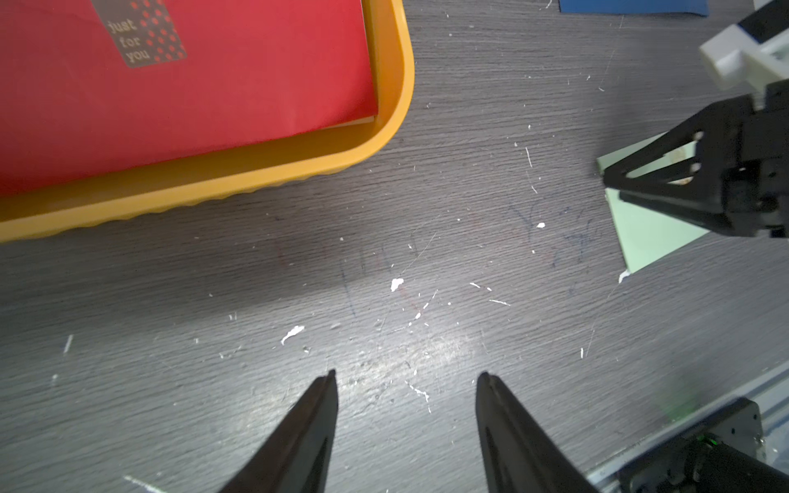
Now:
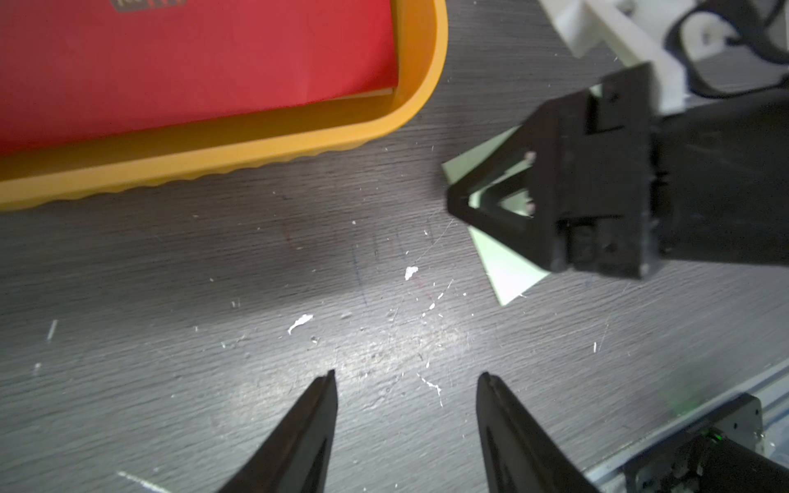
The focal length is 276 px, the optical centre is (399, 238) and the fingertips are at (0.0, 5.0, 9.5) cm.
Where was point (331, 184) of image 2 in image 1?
[320, 204]
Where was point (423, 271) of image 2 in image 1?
[408, 282]
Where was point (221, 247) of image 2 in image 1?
[219, 265]
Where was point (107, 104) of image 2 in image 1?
[119, 144]
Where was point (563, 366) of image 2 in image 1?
[550, 372]
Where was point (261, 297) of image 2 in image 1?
[256, 310]
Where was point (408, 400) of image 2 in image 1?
[397, 407]
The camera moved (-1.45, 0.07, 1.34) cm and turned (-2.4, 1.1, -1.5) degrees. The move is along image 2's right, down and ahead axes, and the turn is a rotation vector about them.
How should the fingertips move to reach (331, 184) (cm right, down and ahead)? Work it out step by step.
In image 1: (320, 204)
Lens distortion: small
Corrected for the turn = (320, 204) rotated by (2.4, -1.1, 1.5) degrees = (315, 190)
Shift in x = 315 - 331 = -16 px
Pixels from centre = 315 - 399 = -84 px
Depth = (focal length × move right - pixels from centre × move ahead) / shift = (276 × (-1.45) - (-84) × 1.34) / (-16) = (-400.2 - (-112.56)) / (-16) = -287.64 / (-16) = 18.0 cm
Right of the camera ≈ -4.4 cm
Down from the camera ≈ -3.3 cm
Offset = (right, down, depth) - fingertips = (-4.4, -3.3, 18.0) - (0.0, 5.0, 9.5) = (-4.4, -8.3, 8.5) cm
Would the fingertips close on that exact spot? no
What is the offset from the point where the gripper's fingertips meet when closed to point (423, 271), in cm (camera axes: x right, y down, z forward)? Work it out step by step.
In image 1: (408, 282)
Lens distortion: small
Corrected for the turn = (408, 282) rotated by (2.4, -1.1, 1.5) degrees = (402, 270)
Shift in x = 402 - 423 = -21 px
Pixels from centre = 402 - 399 = 3 px
Depth = (focal length × move right - pixels from centre × move ahead) / shift = (276 × (-1.45) - 3 × 1.34) / (-21) = (-400.2 - 4.02) / (-21) = -404.22 / (-21) = 19.2 cm
Right of the camera ≈ 1.6 cm
Down from the camera ≈ 2.1 cm
Offset = (right, down, depth) - fingertips = (1.6, 2.1, 19.2) - (0.0, 5.0, 9.5) = (1.6, -2.9, 9.7) cm
Would the fingertips close on that exact spot? no
